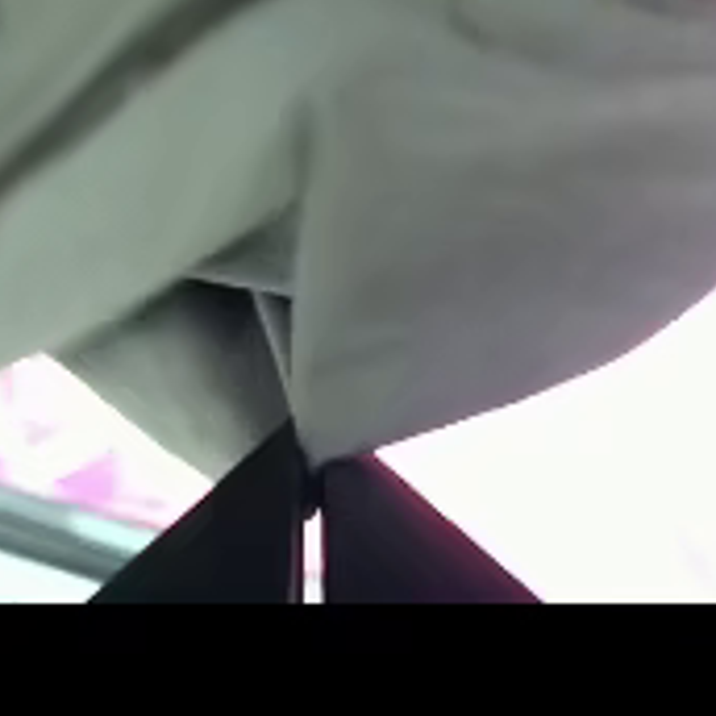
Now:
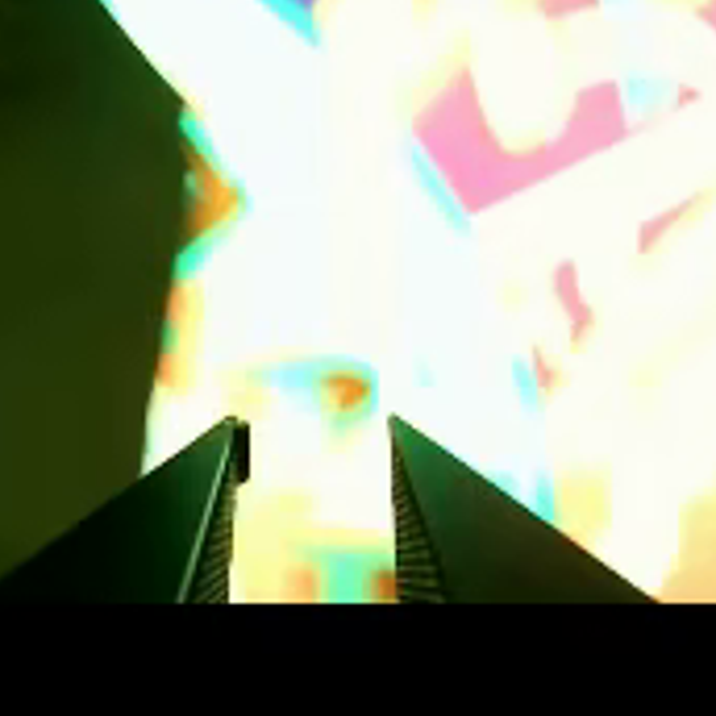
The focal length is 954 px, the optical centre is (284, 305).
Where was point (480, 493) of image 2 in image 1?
on the gripper
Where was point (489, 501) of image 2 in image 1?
on the gripper
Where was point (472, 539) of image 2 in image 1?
on the gripper
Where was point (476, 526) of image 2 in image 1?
on the gripper
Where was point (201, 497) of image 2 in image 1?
on the gripper
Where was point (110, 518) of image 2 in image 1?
on the gripper
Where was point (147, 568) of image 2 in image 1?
on the gripper
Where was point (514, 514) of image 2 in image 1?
on the gripper
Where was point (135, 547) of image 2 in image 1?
on the gripper
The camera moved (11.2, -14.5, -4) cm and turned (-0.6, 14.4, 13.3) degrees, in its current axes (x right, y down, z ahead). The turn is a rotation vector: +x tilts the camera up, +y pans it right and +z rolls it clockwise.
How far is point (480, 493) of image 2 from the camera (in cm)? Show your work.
Match in image 1: it moves with the camera, so can't triangulate
Estimated depth ≈ 13.2 cm
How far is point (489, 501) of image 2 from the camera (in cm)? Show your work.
Match in image 1: it moves with the camera, so can't triangulate
Estimated depth ≈ 12.9 cm
